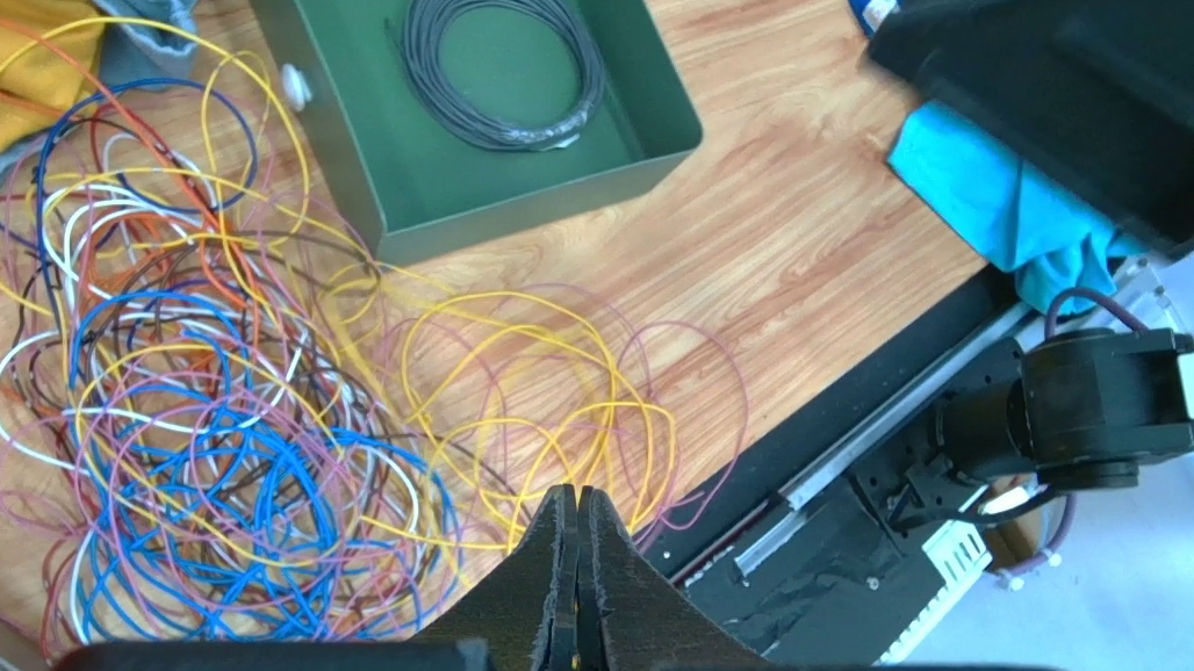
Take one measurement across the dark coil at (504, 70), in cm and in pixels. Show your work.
Real size: about 12.1 cm
Edges: (404, 70), (604, 70)
Apparent size = 604 - 404 = 200 px
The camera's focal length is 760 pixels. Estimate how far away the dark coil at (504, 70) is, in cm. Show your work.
Distance = focal length * real size / apparent size = 760 * 12.1 / 200 = 46.0 cm
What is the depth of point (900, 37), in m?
0.159
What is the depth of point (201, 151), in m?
0.374
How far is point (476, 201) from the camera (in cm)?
42.7
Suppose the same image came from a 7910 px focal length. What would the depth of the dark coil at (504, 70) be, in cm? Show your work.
Distance = focal length * real size / apparent size = 7910 * 12.1 / 200 = 478.6 cm
